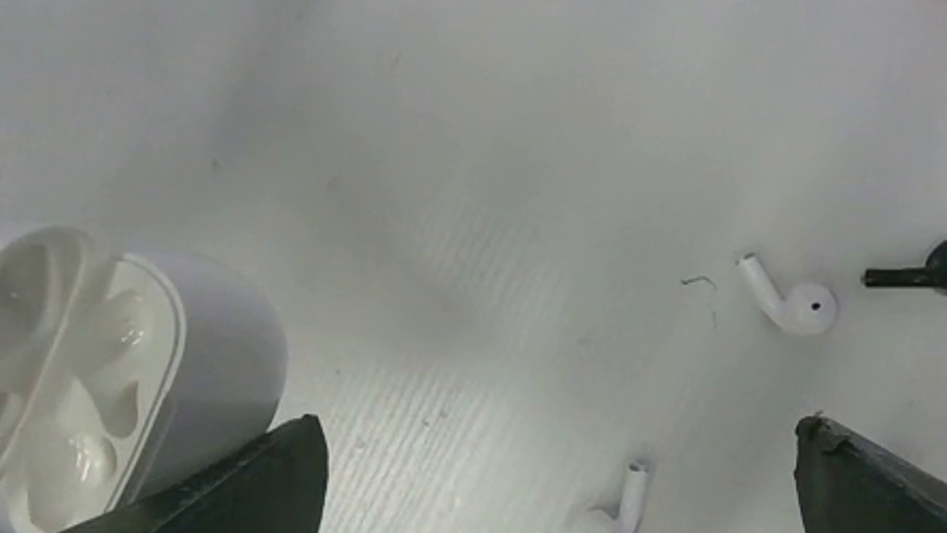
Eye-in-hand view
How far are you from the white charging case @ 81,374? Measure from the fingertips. 7.6 cm.
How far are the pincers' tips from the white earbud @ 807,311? 11.8 cm.
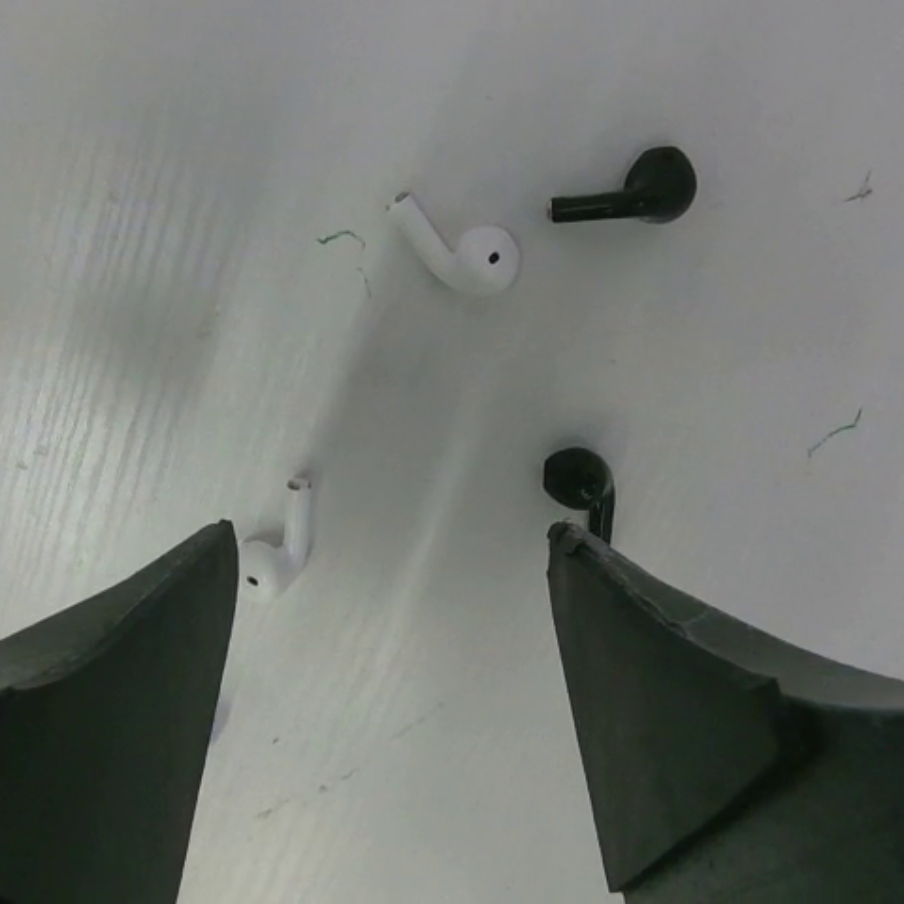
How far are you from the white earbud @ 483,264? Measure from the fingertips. 6.4 cm.
